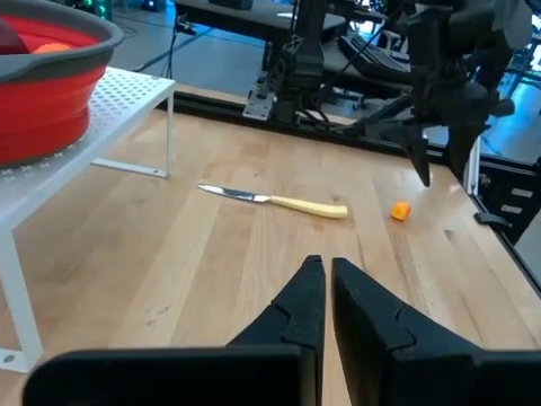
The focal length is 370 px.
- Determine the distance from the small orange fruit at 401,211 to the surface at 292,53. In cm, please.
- 35.2 centimeters.
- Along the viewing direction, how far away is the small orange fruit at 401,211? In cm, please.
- 53.1 centimeters.
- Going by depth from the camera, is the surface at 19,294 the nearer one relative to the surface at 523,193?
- Yes.
